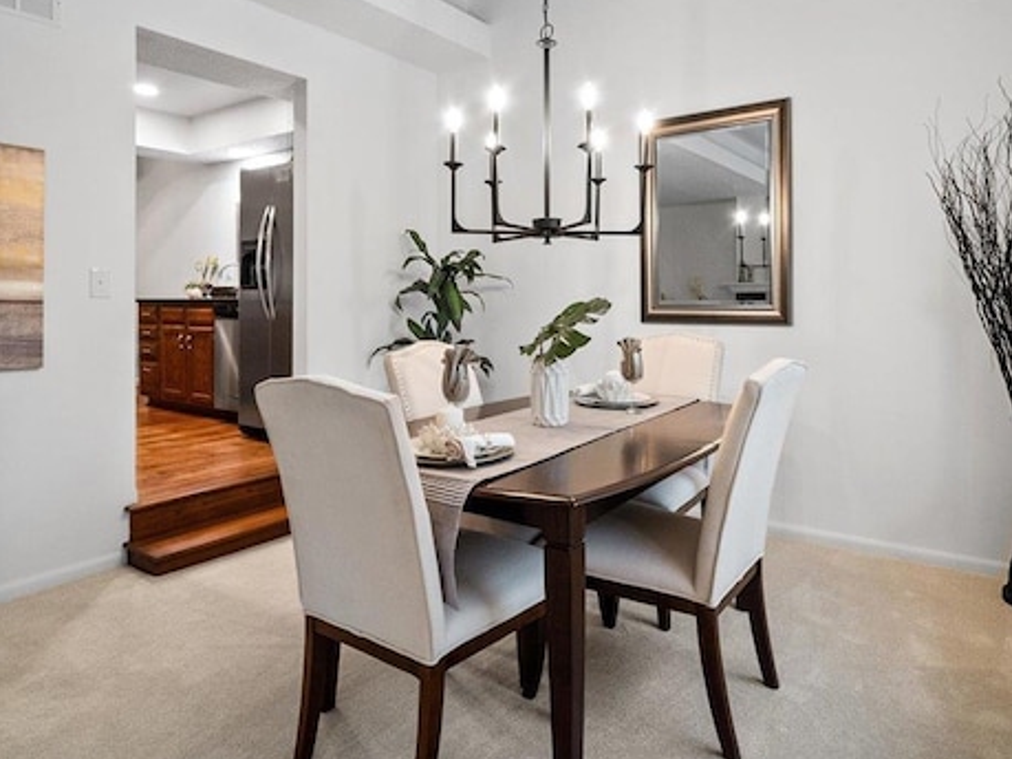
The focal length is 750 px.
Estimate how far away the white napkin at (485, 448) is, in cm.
195.8
